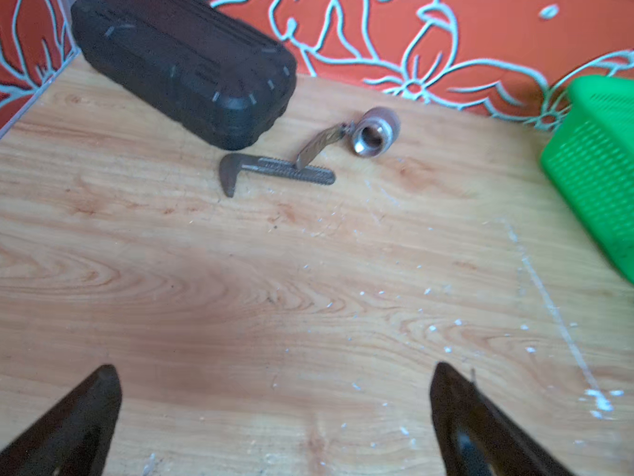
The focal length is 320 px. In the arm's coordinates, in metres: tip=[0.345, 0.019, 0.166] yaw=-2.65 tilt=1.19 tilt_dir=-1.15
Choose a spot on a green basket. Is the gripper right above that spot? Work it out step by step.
Green basket: pixel (631, 148)
Going straight down, the gripper lands at: (231, 442)
Gap right in the picture ≈ 0.368 m
Gap up in the picture ≈ 0.210 m
Picture right, in the arm's axes = (cos(yaw), sin(yaw)) = (cos(-2.65), sin(-2.65)) = (-0.882, -0.472)
Picture up, in the arm's axes = (-sin(yaw), cos(yaw)) = (0.472, -0.882)
Move = gap right * picture right + gap up * picture up = 0.368 * (-0.882, -0.472) + 0.210 * (0.472, -0.882) = (-0.225, -0.359) m
Goal = tip + move = (0.345, 0.019) + (-0.225, -0.359) = (0.120, -0.340) m
Length of the move = sqrt((-0.225)^2 + (-0.359)^2) = 0.424 m
Lined up (within 0.02 m)? 0.424 >= 0.02, so no
